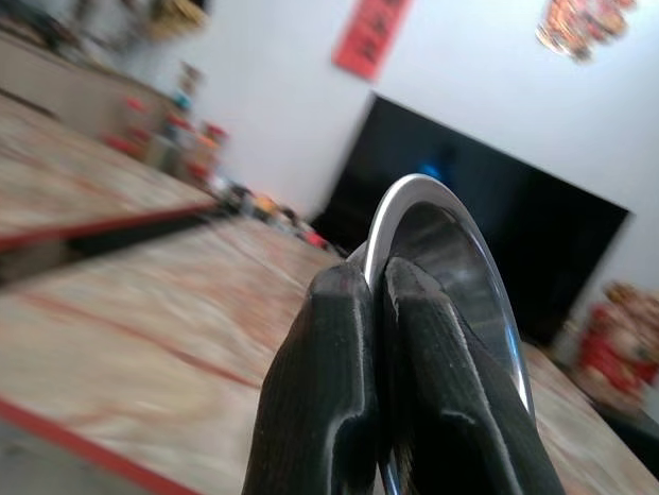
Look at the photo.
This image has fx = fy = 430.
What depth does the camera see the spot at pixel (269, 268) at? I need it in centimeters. 81.7 centimeters
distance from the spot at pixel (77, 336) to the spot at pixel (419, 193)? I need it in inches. 14.5 inches
